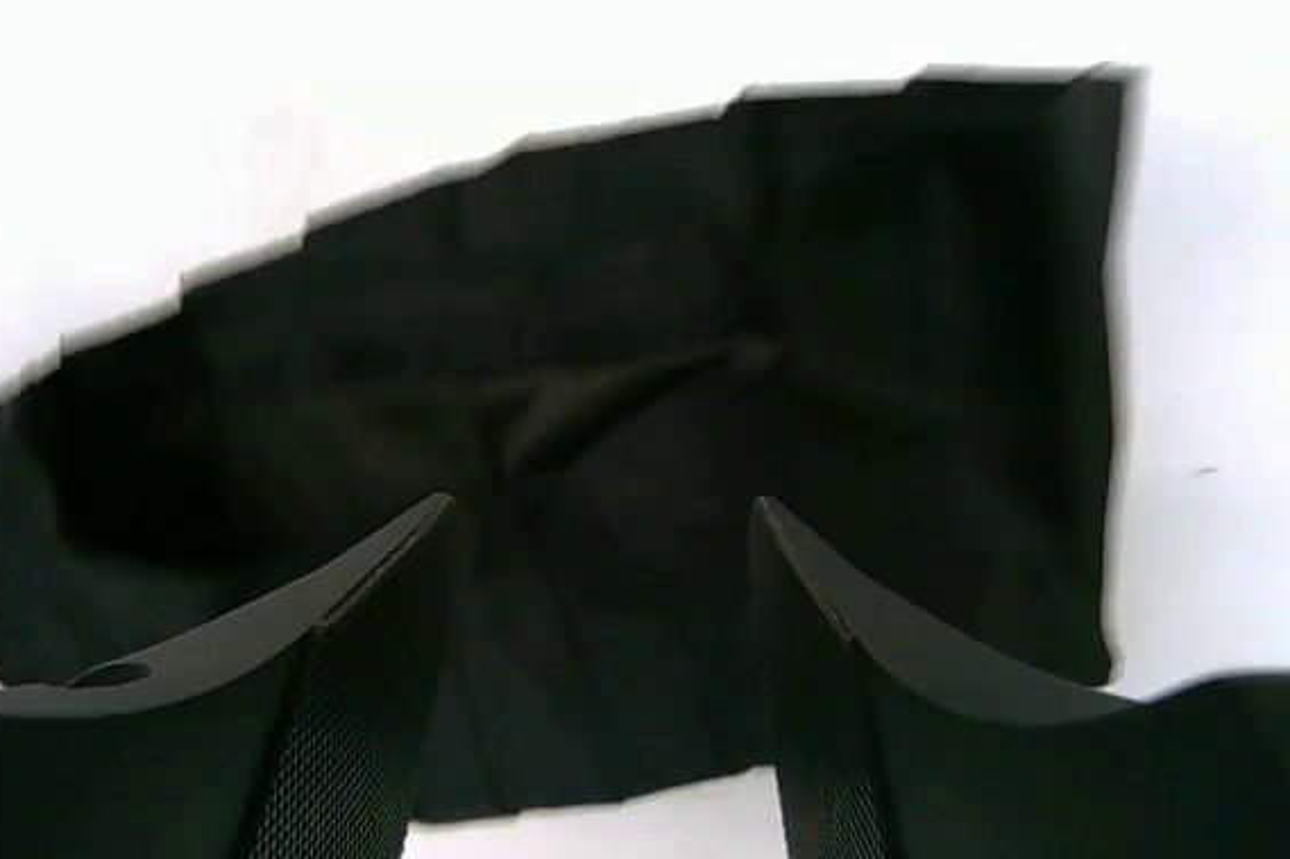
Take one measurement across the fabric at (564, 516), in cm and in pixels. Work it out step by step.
True size: about 23.0 cm
Edges: (482, 172), (631, 796)
Apparent size = sqrt((631 - 482)^2 + (796 - 172)^2) = 642 px
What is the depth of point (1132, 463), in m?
0.294
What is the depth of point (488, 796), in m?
0.334
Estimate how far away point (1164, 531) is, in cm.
29.6
